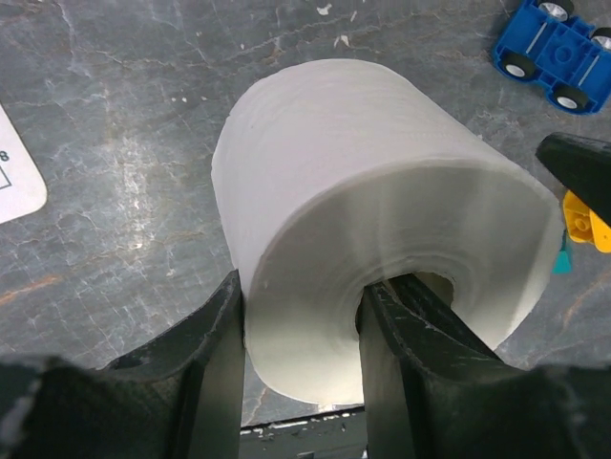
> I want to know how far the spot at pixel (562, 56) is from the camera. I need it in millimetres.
approximately 317 millimetres
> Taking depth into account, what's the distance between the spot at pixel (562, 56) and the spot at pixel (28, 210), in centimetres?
approximately 41.5 centimetres
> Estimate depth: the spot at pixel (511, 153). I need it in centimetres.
approximately 36.0 centimetres
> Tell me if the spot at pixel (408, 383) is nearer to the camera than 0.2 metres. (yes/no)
yes
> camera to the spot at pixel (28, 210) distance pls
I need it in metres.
approximately 0.293 metres
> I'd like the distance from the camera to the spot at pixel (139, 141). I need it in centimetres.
approximately 29.6 centimetres
